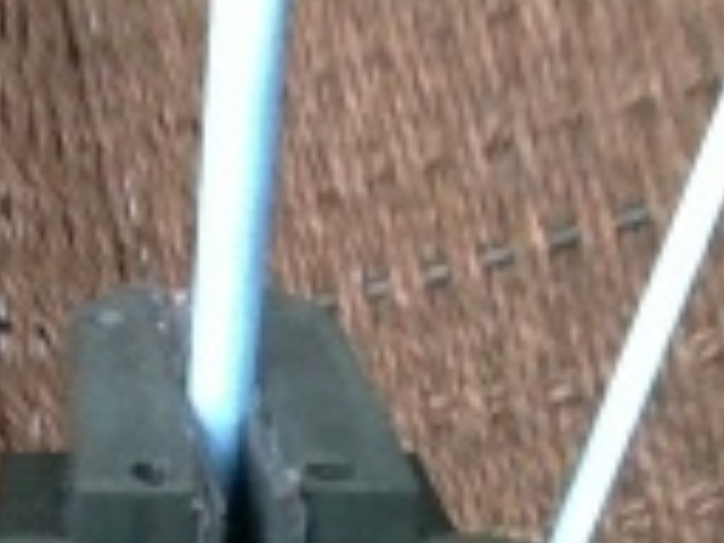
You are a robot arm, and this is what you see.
Prompt: 10 centimetres — is the point at (155, 449) closer than that to the camera?
Response: Yep.

Prompt: depth of the point at (545, 172) relative to the point at (279, 364), how much more
No need to be exact. Don't use digits.
Response: Sixteen centimetres.

Prompt: Where along the depth axis is the point at (568, 285), counting from the camera? No need to be exact. Don't use digits.
Response: Twenty-five centimetres.

Prompt: What is the distance between the camera and the point at (528, 166)? No need to be exact. Don't use digits.
Response: Twenty-six centimetres.

Prompt: Based on this photo, what's the distance between the point at (489, 48) and the point at (545, 172)? No need to be exact. Don't use digits.
Response: Three centimetres.

